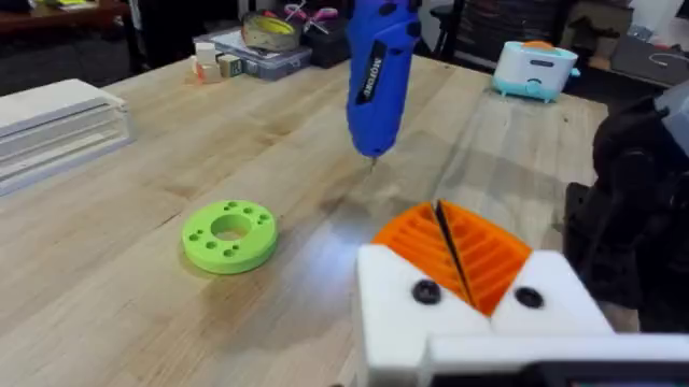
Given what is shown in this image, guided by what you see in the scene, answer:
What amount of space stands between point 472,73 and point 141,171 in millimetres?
706

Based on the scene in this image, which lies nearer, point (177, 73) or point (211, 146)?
point (211, 146)

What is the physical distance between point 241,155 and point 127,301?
0.239m

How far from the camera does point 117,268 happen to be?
0.347 meters

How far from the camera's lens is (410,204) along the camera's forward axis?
467 millimetres

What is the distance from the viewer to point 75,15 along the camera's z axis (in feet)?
4.032

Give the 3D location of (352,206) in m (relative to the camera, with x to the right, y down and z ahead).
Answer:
(0.013, 0.011, 0.452)

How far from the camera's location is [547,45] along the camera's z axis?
75.7 centimetres

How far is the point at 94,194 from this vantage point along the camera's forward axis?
0.421 meters

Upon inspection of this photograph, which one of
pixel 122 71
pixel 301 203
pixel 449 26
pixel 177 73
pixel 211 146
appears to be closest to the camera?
pixel 301 203

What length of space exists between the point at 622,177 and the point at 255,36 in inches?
24.02

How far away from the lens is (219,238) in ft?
1.264

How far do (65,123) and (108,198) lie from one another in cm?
11.4

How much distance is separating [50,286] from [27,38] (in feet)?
12.210

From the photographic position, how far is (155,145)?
50.7 cm

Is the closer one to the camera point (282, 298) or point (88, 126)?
point (282, 298)

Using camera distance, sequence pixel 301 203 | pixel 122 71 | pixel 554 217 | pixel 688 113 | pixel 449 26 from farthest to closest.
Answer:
1. pixel 122 71
2. pixel 449 26
3. pixel 554 217
4. pixel 301 203
5. pixel 688 113

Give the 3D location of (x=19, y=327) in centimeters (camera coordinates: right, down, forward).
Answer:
(-24.2, 9.8, 29.4)

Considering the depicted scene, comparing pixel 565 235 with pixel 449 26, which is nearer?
pixel 565 235

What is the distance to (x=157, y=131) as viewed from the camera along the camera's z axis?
0.536m

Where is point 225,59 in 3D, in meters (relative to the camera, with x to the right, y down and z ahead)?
(-0.205, -0.244, 0.694)

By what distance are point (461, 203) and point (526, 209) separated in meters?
0.085

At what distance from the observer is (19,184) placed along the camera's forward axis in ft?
1.360
